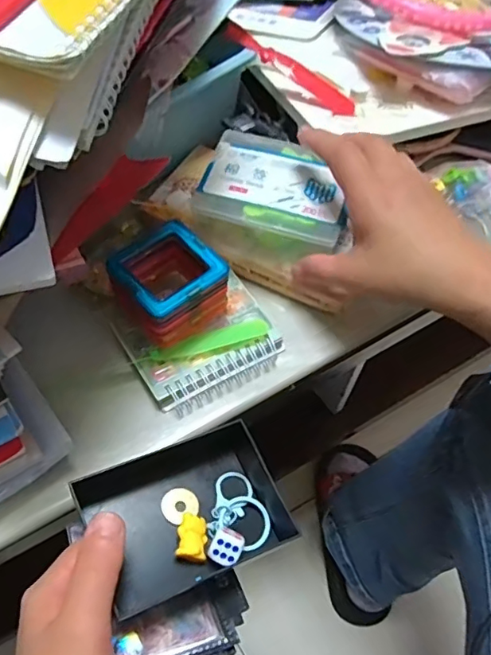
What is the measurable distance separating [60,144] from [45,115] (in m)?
0.013

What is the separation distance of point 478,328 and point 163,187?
280 mm

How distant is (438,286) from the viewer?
339 mm

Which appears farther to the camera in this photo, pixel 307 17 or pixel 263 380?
pixel 307 17

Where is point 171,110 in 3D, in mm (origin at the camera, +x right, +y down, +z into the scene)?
(-61, -162, 432)

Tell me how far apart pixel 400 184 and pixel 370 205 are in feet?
0.075

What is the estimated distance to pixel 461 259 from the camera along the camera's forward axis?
0.339 metres

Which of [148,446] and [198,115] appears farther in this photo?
[198,115]

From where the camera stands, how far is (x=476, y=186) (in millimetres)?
480

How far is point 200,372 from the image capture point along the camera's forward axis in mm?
378

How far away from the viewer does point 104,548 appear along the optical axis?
8.96 inches

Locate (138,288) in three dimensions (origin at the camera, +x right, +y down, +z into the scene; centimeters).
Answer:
(-7.4, -2.4, 35.6)

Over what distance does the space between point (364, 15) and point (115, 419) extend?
41.5 cm

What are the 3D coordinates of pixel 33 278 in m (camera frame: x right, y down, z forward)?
(-0.106, -0.022, 0.258)

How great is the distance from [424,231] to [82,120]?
212 mm

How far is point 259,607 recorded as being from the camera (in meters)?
0.702

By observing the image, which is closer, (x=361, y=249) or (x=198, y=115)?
(x=361, y=249)

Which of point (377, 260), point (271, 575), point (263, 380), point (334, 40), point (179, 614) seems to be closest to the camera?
point (179, 614)

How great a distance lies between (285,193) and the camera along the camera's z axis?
40.9 centimetres

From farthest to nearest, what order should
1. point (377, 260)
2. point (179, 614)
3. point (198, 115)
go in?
point (198, 115)
point (377, 260)
point (179, 614)

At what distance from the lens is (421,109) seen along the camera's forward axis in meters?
0.477

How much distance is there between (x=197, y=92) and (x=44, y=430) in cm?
29.5

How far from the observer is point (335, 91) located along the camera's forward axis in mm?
475
